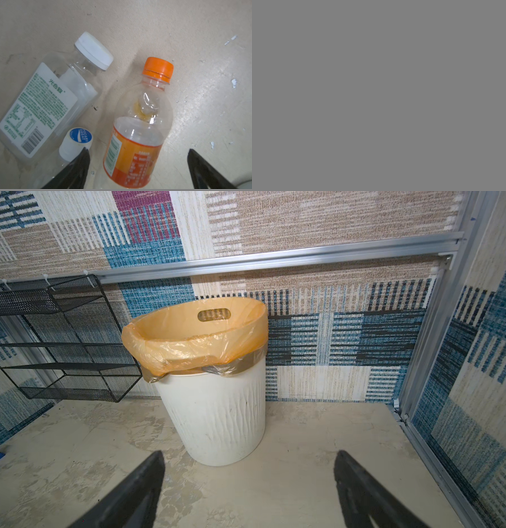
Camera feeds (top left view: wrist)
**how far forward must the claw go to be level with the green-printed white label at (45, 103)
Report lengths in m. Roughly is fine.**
Approximately 0.04 m

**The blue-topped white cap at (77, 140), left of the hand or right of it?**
Left

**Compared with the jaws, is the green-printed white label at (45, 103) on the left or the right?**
Left

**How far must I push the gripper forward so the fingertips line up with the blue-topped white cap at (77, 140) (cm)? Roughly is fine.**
Approximately 2 cm

